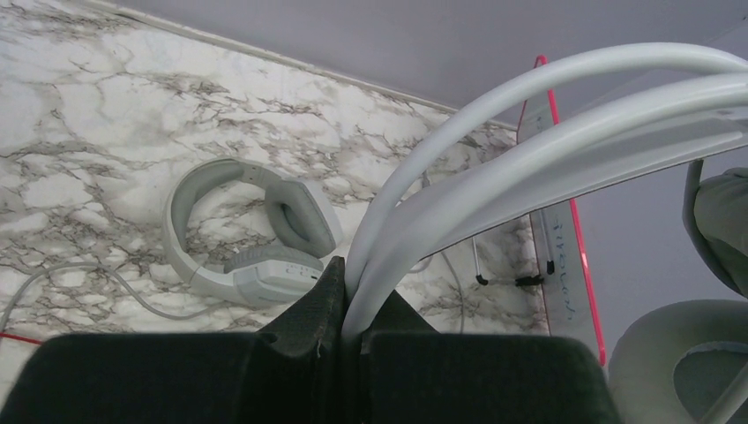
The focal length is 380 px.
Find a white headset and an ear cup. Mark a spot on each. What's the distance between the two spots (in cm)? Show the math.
White headset: at (268, 276), depth ≈ 41.7 cm
Ear cup: at (250, 256), depth ≈ 42.5 cm
Offset across the image ≈ 3.0 cm
Depth offset = 42.5 - 41.7 = 0.8 cm
Total distance = √(offset across the image² + depth offset²) = √(3.0² + 0.8²) = 3.1 cm
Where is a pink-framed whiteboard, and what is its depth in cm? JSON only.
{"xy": [572, 315], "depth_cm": 53.4}
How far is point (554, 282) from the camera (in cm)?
62.3
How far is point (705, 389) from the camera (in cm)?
14.7
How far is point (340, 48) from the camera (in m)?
0.616
